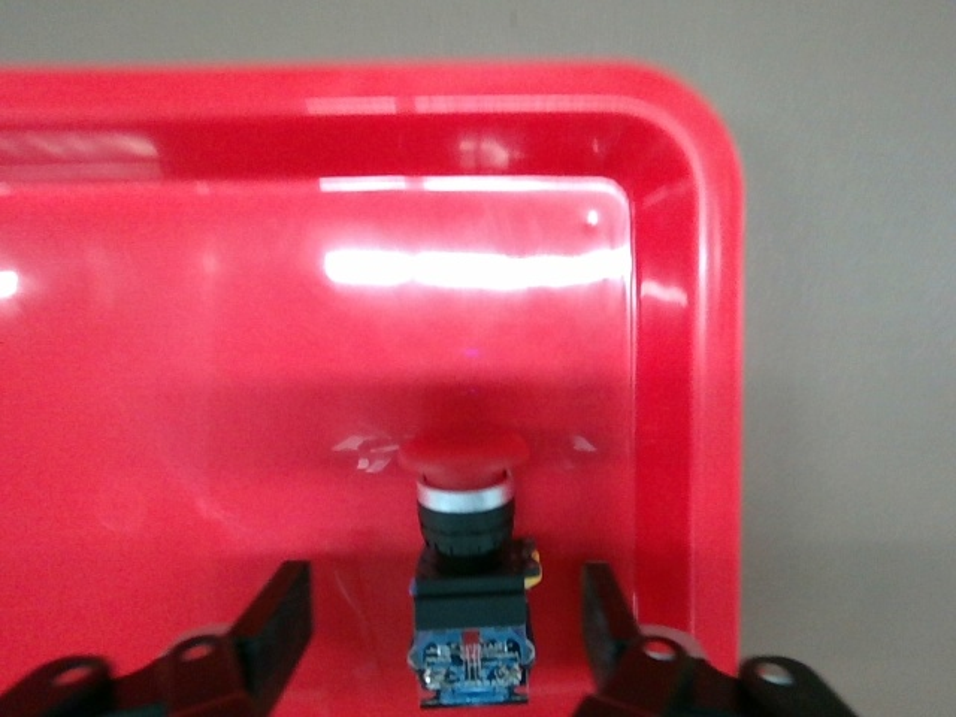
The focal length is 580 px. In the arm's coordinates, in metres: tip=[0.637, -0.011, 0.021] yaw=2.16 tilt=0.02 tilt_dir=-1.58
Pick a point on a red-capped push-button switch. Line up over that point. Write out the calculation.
Red-capped push-button switch: at (466, 516)
Going straight down, the gripper lands at: (446, 583)
Offset right in the picture ≈ 0.006 m
Offset up in the picture ≈ 0.020 m
Picture right, in the arm's axes = (cos(yaw), sin(yaw)) = (cos(2.16), sin(2.16)) = (-0.556, 0.831)
Picture up, in the arm's axes = (-sin(yaw), cos(yaw)) = (-0.831, -0.556)
Move = offset right * picture right + offset up * picture up = 0.006 * (-0.556, 0.831) + 0.020 * (-0.831, -0.556) = (-0.020, -0.006) m
Goal = tip + move = (0.637, -0.011) + (-0.020, -0.006) = (0.617, -0.017) m
Length of the move = sqrt((-0.020)^2 + (-0.006)^2) = 0.021 m
Lined up before moving (within 0.02 m)? 0.021 >= 0.02, so no
